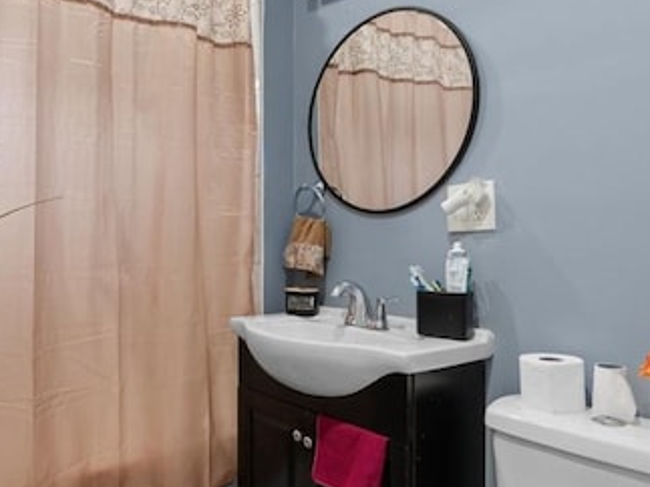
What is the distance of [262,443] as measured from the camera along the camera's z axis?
155 centimetres

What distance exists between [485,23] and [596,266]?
64 centimetres

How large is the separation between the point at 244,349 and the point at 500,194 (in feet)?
2.61

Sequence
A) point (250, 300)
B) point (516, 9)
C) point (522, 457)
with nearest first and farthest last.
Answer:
point (522, 457), point (516, 9), point (250, 300)

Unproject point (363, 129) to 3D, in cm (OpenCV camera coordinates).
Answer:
(10, -34, 173)

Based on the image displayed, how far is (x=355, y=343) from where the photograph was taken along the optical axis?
1.35 meters

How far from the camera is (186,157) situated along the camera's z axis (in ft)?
5.39

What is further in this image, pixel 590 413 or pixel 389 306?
pixel 389 306

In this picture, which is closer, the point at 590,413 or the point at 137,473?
the point at 590,413

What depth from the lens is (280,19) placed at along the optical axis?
6.35 feet

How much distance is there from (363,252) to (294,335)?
0.39 m

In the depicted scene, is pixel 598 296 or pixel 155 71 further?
pixel 155 71

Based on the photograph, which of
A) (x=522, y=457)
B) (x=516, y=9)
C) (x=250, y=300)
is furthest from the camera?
(x=250, y=300)

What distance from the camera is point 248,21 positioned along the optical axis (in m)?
1.84

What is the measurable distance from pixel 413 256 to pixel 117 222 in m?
0.85

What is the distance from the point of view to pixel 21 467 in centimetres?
125

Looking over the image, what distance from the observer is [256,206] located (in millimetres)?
1862

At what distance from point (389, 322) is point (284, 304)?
439mm

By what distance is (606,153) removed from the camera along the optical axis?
1281mm

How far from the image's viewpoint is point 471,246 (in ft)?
4.86

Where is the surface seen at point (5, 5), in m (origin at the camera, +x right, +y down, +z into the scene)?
(-0.81, -0.60, 1.27)

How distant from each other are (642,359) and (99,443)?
1317mm

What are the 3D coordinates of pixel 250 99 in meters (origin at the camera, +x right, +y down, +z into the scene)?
(-0.26, -0.48, 1.82)
